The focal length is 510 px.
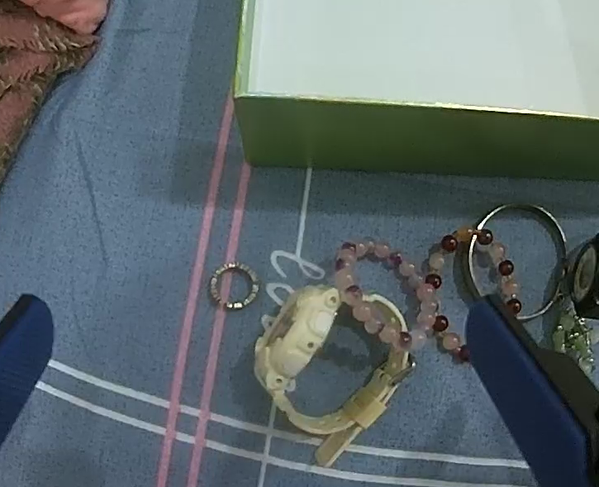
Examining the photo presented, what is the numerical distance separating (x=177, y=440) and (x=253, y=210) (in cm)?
11.8

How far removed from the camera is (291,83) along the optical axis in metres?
0.260

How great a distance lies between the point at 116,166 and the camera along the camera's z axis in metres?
0.249

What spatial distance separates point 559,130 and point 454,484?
0.557ft

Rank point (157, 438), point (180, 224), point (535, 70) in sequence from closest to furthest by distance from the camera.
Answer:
point (157, 438) < point (180, 224) < point (535, 70)

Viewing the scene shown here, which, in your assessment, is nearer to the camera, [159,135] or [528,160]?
[528,160]

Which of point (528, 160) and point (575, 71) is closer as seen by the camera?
point (528, 160)

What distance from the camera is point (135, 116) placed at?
0.838 feet

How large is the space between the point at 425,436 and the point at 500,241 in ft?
0.339

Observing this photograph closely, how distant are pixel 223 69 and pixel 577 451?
24.7cm

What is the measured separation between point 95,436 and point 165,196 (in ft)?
0.413

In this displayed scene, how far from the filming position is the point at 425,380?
0.232 metres

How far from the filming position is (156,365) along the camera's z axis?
23.0 centimetres

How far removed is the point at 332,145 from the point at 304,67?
6.6 cm

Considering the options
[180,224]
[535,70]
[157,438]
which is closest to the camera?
[157,438]

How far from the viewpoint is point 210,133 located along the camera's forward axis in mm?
255

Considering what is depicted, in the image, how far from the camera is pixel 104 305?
0.770 ft

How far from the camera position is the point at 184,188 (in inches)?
9.77

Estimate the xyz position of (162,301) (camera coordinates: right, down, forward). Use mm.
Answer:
(-65, 29, 236)

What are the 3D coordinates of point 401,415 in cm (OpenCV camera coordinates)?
(4.8, 8.2, 22.9)

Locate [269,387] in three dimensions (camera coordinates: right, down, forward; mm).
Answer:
(-11, 58, 200)

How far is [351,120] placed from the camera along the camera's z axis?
195mm
